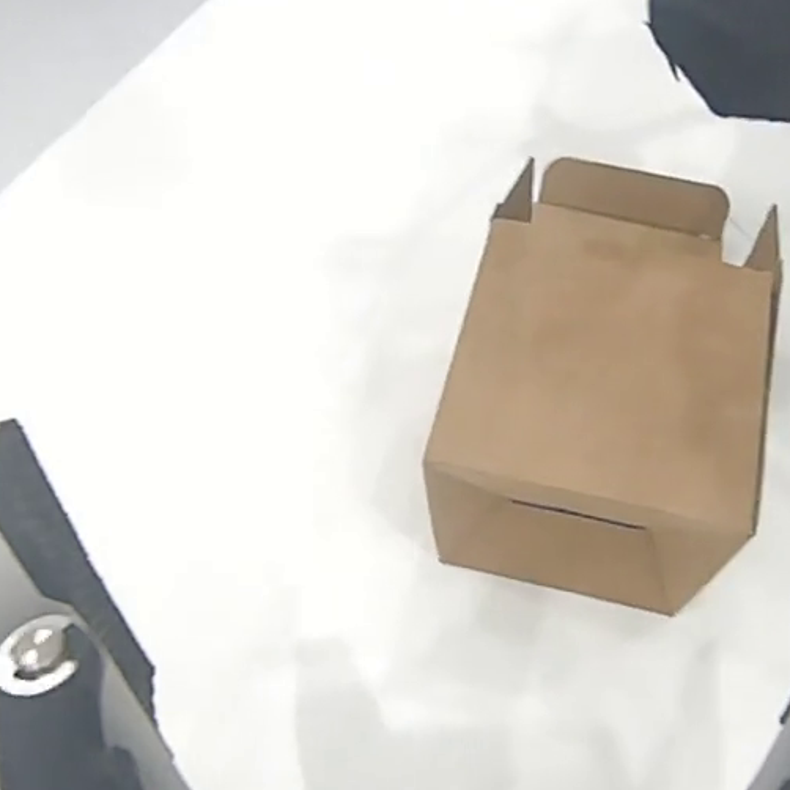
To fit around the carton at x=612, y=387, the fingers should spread 8.1 centimeters.
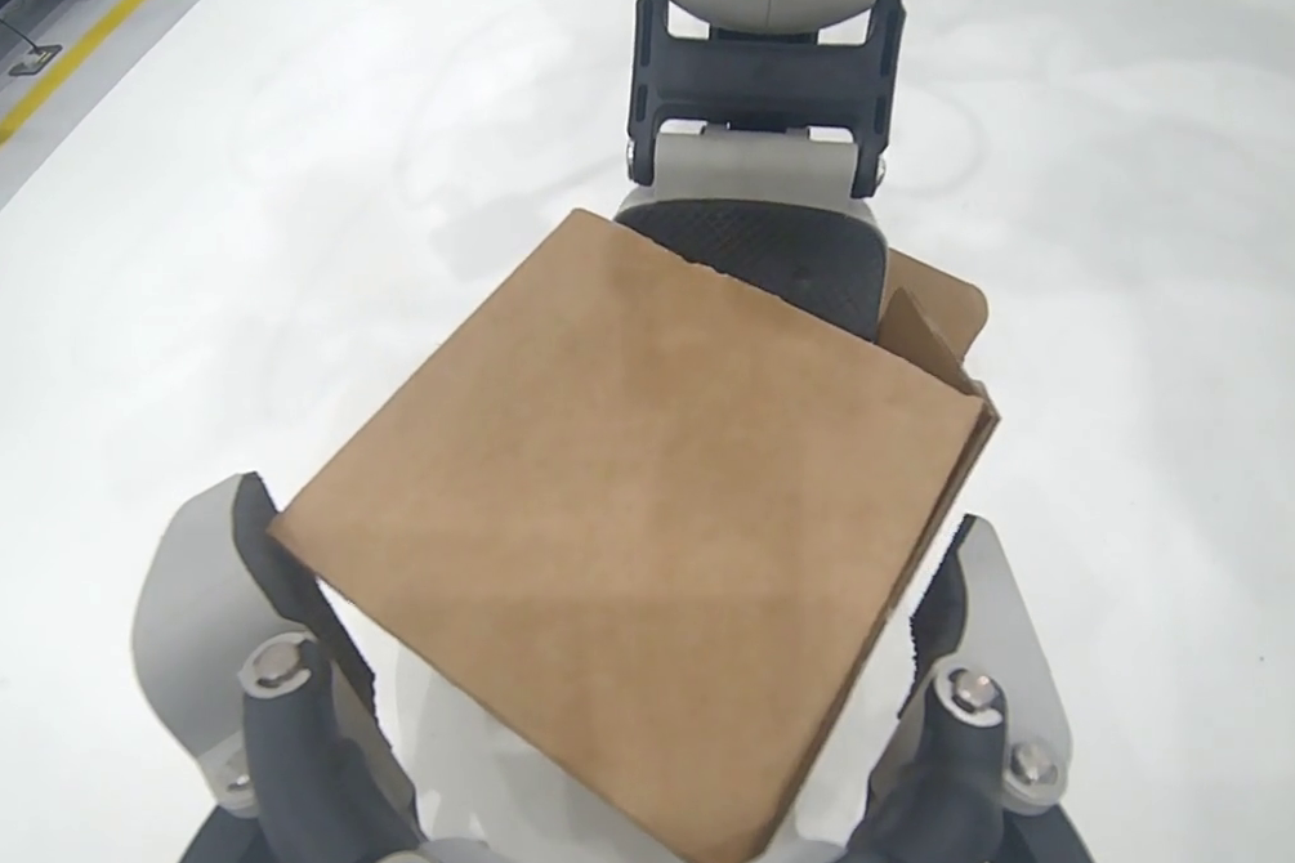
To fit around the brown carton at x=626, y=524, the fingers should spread 8.4 centimeters.
